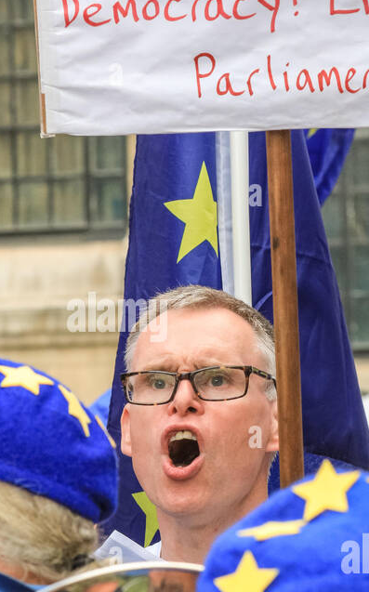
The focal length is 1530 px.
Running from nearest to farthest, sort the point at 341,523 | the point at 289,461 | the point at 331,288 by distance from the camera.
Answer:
the point at 341,523, the point at 289,461, the point at 331,288

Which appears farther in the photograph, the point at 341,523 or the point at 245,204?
the point at 245,204

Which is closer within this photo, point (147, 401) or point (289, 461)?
point (289, 461)

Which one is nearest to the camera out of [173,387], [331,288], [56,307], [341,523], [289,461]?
[341,523]

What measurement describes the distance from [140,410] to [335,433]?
69 cm

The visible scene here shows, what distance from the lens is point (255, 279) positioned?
170 inches

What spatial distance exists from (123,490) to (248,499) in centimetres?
96

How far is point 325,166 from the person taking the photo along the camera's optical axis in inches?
191

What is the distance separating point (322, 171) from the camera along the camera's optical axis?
15.9 ft

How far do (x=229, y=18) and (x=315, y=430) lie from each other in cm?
122

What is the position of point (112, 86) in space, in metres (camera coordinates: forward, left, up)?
(2.88, 0.14, 0.39)

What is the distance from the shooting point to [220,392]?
3.21m

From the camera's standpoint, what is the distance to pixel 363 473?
1730mm

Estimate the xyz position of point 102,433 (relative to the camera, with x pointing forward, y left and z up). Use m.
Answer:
(2.34, 0.13, -0.21)

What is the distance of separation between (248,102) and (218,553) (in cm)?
138

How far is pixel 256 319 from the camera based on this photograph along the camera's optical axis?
3325 millimetres

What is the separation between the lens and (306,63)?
2867 mm

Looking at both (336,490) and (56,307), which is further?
(56,307)

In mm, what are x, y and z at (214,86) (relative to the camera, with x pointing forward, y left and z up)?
(2852, -54, 385)

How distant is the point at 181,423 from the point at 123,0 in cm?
87

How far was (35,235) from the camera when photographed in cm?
1512

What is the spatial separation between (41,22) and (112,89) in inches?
7.3

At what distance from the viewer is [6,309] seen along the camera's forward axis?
14.6 m
